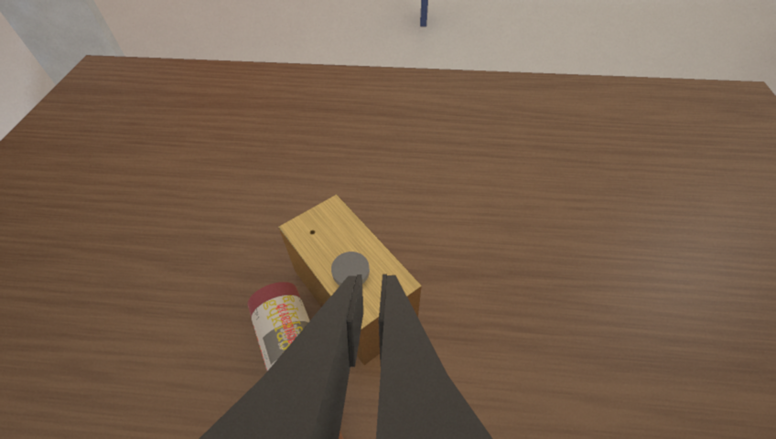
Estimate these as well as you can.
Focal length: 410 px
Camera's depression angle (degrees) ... 52
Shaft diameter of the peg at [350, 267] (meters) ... 0.031
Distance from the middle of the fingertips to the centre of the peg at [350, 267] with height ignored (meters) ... 0.105
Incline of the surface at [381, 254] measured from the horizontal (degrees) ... 0
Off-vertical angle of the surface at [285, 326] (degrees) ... 81
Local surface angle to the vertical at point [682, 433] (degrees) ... 90
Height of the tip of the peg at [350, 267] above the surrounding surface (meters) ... 0.006
